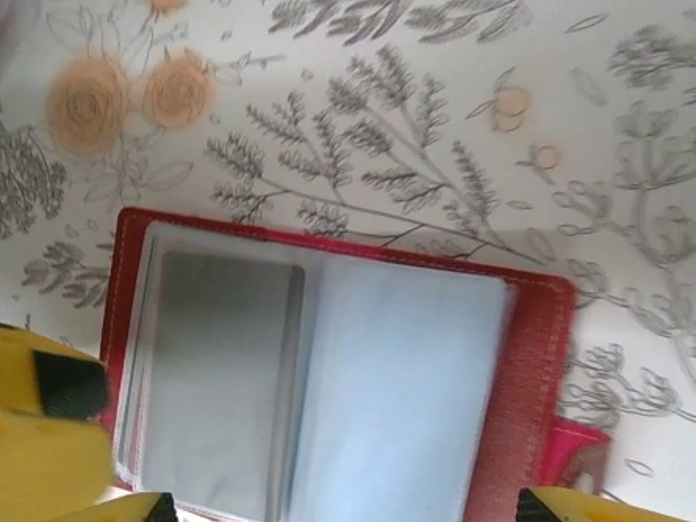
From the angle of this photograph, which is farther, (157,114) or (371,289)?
(157,114)

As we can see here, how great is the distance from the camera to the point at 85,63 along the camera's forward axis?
241 millimetres

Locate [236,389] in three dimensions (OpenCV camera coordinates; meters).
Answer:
(-0.037, 0.043, 0.201)

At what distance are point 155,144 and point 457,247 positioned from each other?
119mm

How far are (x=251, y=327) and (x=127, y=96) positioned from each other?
0.105 m

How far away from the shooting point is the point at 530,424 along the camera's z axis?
17.4cm

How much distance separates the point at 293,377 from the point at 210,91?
0.107 meters

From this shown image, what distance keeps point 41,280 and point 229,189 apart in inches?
3.64

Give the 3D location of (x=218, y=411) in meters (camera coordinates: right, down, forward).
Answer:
(-0.044, 0.051, 0.203)

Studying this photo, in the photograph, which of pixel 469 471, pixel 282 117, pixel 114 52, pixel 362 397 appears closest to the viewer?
pixel 469 471

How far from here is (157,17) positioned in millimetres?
231

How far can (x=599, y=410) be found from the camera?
17.5cm

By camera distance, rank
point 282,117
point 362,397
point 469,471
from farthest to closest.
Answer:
point 282,117 → point 362,397 → point 469,471

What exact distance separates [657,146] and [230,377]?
0.148 metres

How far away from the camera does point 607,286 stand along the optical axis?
176 mm

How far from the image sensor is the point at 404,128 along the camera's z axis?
198mm

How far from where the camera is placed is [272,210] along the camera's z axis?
0.695 feet

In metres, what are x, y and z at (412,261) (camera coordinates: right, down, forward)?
(0.020, 0.000, 0.194)

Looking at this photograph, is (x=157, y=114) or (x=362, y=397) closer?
(x=362, y=397)

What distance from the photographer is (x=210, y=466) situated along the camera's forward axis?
20.3 cm

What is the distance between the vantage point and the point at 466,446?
6.65 inches

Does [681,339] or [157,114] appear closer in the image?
[681,339]

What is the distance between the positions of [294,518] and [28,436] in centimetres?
10.2
